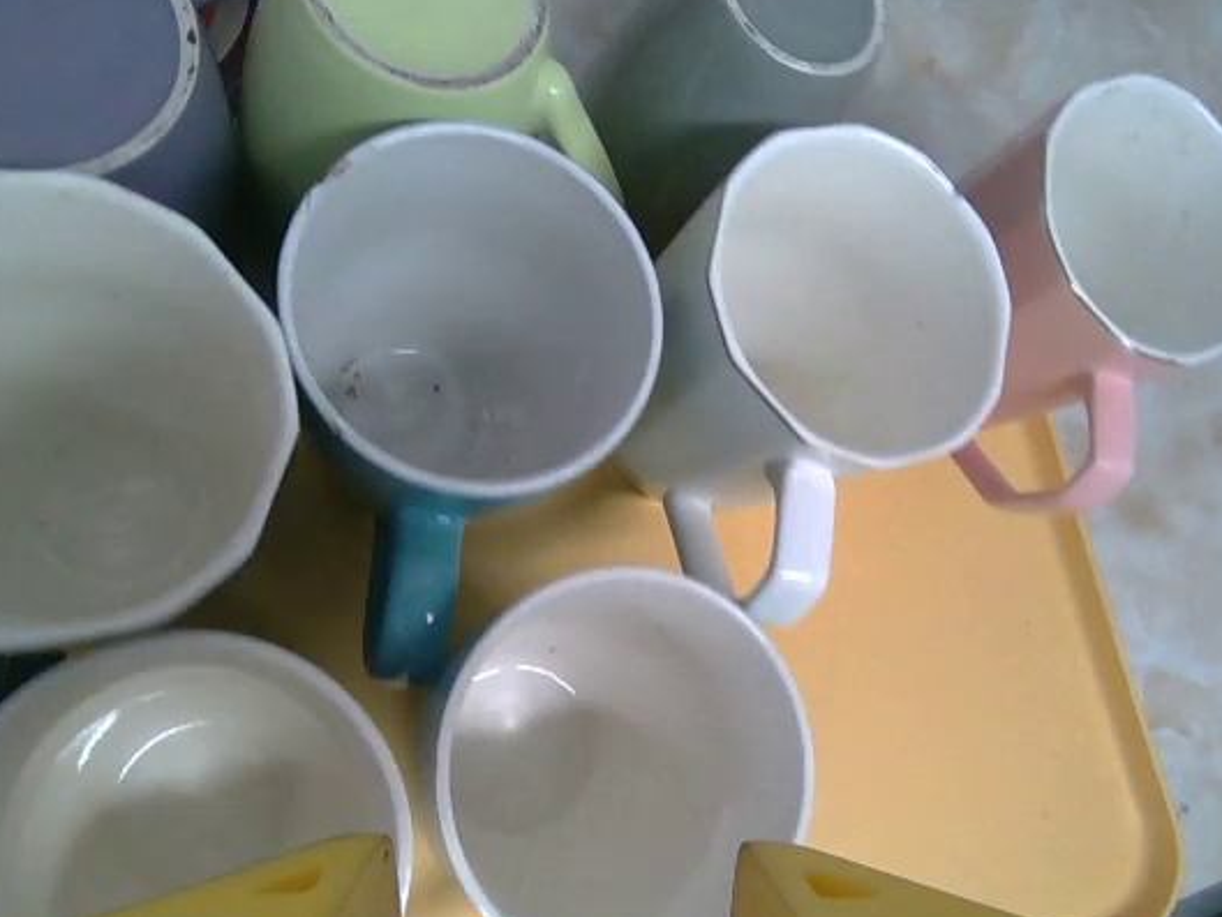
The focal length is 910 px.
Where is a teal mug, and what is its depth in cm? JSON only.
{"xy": [465, 312], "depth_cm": 25.4}
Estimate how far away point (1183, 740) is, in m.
0.368
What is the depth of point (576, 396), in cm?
22.8
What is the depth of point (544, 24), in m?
0.209
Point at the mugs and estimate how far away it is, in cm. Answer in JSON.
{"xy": [622, 777], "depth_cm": 24.4}
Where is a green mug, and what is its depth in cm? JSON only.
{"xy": [403, 58], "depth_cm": 19.6}
